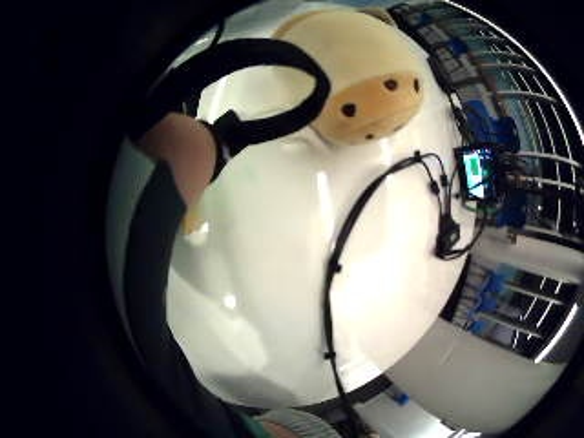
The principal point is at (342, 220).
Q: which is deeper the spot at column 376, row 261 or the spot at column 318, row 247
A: spot at column 376, row 261
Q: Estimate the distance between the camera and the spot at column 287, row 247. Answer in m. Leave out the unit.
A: 0.132
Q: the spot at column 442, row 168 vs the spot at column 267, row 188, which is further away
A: spot at column 442, row 168
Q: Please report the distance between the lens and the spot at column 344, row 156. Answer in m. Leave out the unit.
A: 0.149
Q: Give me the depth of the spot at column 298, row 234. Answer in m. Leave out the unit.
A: 0.136
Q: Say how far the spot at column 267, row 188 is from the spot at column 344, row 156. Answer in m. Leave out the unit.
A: 0.085
